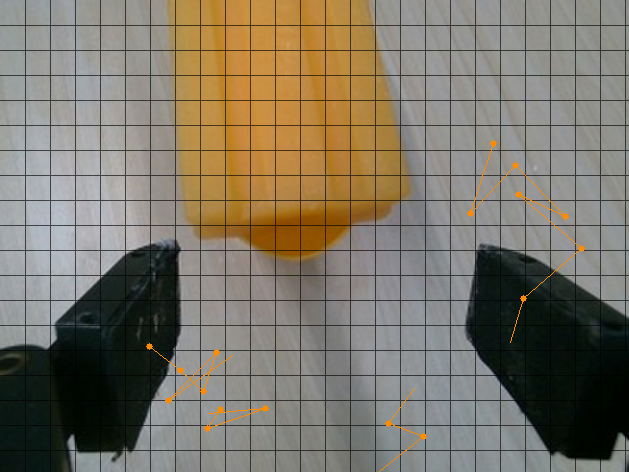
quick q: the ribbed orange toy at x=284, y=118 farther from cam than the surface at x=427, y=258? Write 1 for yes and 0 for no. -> 0
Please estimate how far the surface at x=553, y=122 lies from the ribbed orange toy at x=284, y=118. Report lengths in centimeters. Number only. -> 18.7
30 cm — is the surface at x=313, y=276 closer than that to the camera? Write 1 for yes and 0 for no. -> 1
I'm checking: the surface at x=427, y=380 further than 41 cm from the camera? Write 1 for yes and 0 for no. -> 0
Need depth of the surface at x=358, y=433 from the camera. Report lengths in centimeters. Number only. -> 20.0
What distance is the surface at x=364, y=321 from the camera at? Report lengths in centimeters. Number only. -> 21.2
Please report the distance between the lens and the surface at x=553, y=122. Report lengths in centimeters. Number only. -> 25.2
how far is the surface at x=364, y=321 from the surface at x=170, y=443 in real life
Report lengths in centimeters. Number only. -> 10.6
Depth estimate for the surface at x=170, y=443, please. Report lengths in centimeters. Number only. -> 18.8
